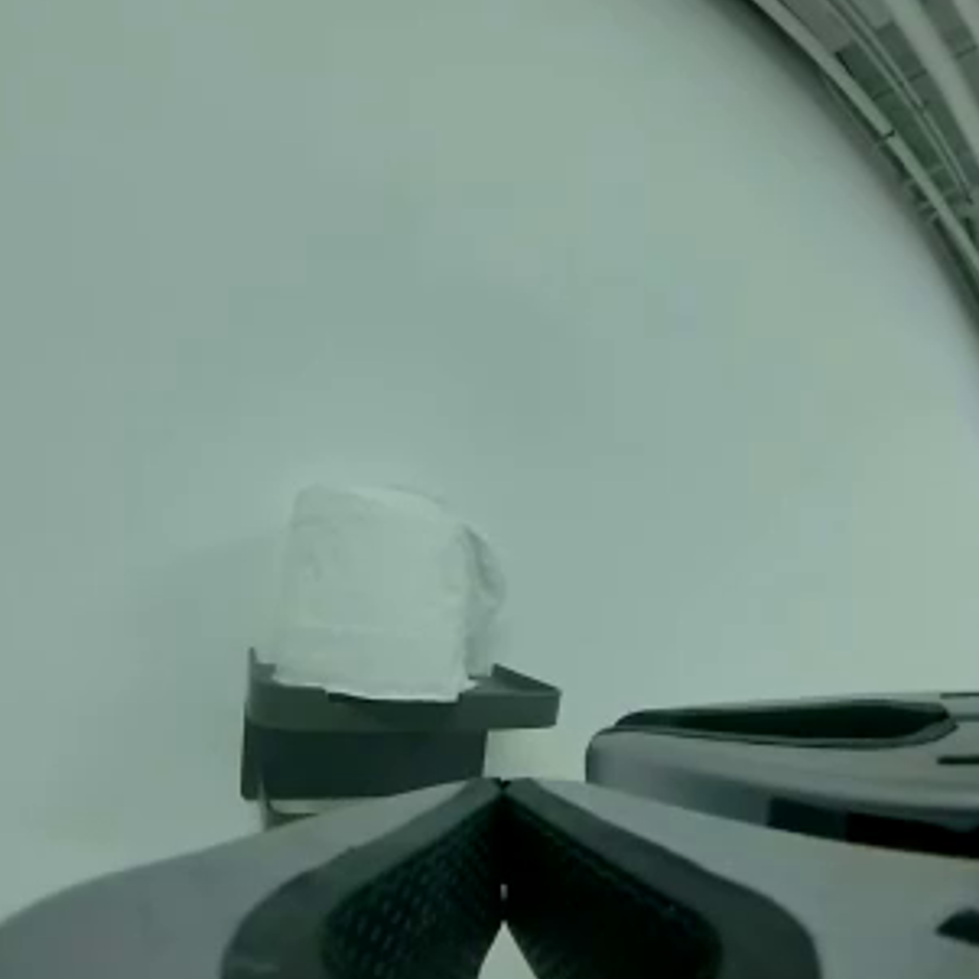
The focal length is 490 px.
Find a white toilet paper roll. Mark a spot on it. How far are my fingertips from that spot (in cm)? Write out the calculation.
Where the fingertips would meet: at (524, 769), depth ≈ 11.0 cm
White toilet paper roll: at (391, 596), depth ≈ 21.9 cm
Forward = object depth - fingertip depth = 21.9 - 11.0 = 10.9 cm
Right of the fingertips ≈ -5.3 cm
Down from the fingertips ≈ -3.0 cm
Distance = √(forward² + right² + down²) = √(10.9² + (-5.3)² + (-3.0)²) = 12.5 cm
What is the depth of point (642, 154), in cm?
47.4
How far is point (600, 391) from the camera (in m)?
0.415
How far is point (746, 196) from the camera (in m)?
0.574
